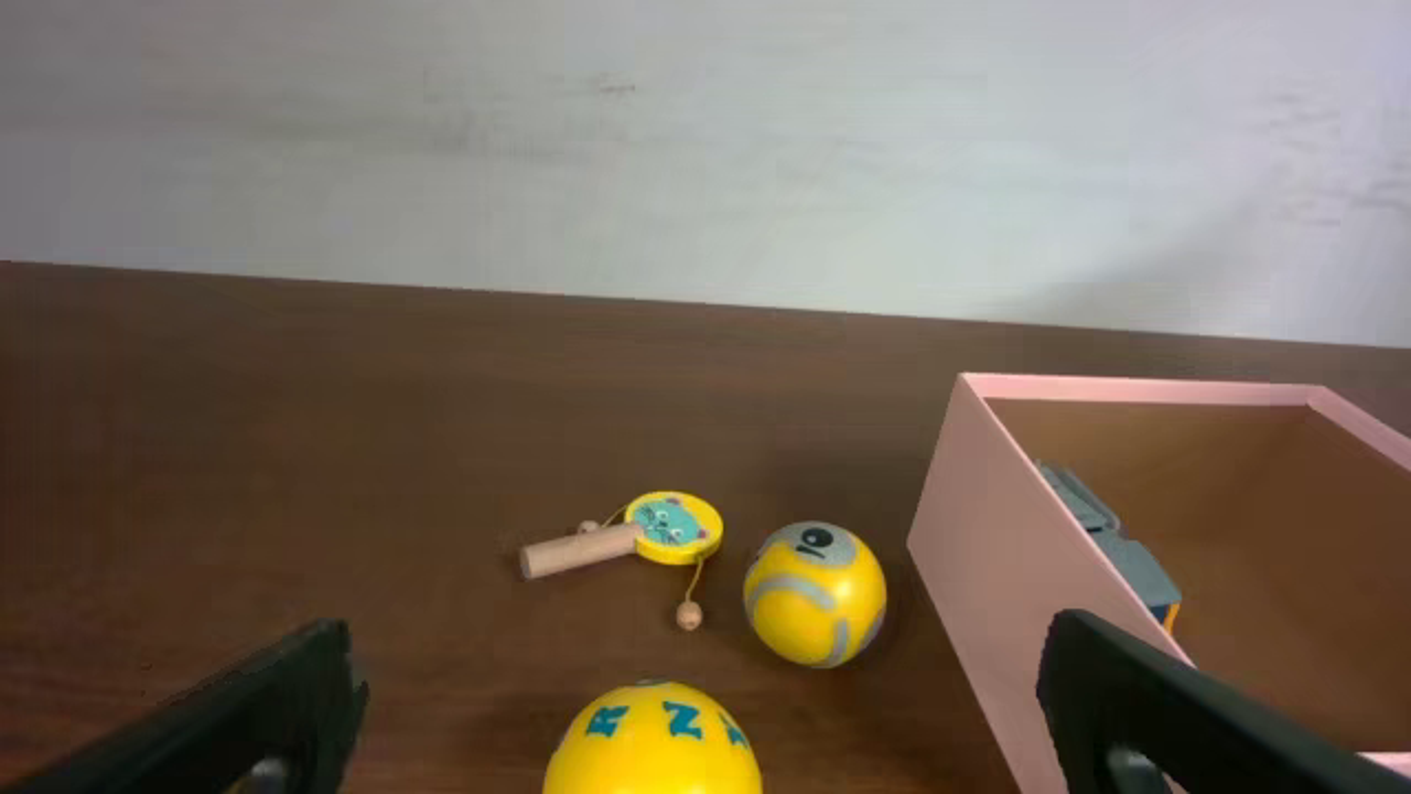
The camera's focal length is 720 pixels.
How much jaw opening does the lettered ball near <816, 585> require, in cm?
Approximately 5.4 cm.
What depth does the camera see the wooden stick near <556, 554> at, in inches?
It's roughly 12.8 in from the lens.
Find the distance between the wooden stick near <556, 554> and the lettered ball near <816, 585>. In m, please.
Best guess: 0.122 m.
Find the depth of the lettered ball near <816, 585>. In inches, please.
Its depth is about 10.7 in.
